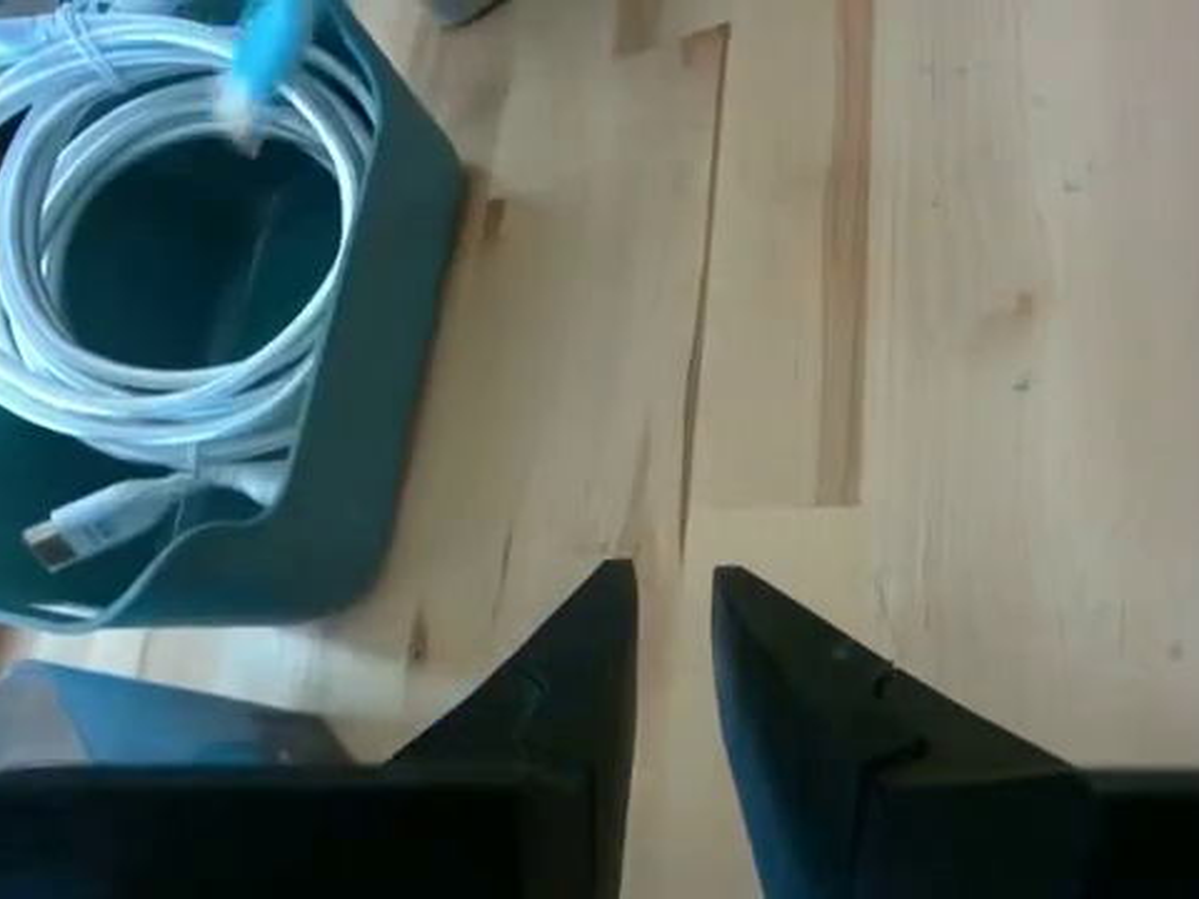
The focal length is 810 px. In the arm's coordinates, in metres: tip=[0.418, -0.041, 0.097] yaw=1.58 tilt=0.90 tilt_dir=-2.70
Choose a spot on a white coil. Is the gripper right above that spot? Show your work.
White coil: at (121, 275)
Where the gripper would land: (827, 691)
Gap right in the image ≈ -0.232 m
Gap up in the image ≈ 0.161 m
Image right, in the arm's axes = (cos(yaw), sin(yaw)) = (cos(1.58), sin(1.58)) = (-0.009, 1.000)
Image up, in the arm's axes = (-sin(yaw), cos(yaw)) = (-1.000, -0.009)
Move = gap right * image right + gap up * image up = -0.232 * (-0.009, 1.000) + 0.161 * (-1.000, -0.009) = (-0.159, -0.233) m
Goal = tip + move = (0.418, -0.041) + (-0.159, -0.233) = (0.259, -0.274) m
Length of the move = sqrt((-0.159)^2 + (-0.233)^2) = 0.282 m
Lined up (within 0.02 m)? 0.282 >= 0.02, so no
